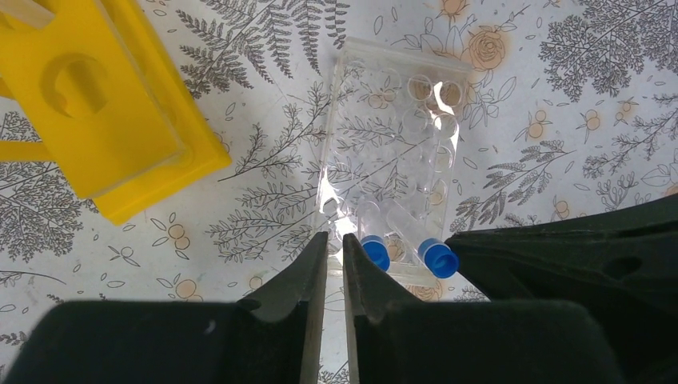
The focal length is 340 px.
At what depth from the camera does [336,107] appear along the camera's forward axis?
221 millimetres

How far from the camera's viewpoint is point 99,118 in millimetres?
118

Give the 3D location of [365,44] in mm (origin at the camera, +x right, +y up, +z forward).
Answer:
(16, 97, 220)

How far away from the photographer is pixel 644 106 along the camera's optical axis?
0.842ft

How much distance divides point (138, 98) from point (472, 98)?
20.2cm

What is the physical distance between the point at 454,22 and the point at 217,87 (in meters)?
0.162

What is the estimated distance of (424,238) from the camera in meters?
0.237

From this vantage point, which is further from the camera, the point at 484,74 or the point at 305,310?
the point at 484,74

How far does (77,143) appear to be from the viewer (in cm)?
11.7

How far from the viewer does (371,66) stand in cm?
22.3

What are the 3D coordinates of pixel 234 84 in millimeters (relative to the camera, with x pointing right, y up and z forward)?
(-66, 69, 212)

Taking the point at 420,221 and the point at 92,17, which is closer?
the point at 92,17

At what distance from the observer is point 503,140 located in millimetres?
241

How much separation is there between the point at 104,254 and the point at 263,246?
9.5cm

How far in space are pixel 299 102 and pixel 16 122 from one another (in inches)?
6.39

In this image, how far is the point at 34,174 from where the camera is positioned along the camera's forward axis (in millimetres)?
198

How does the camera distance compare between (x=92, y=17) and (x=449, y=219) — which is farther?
(x=449, y=219)
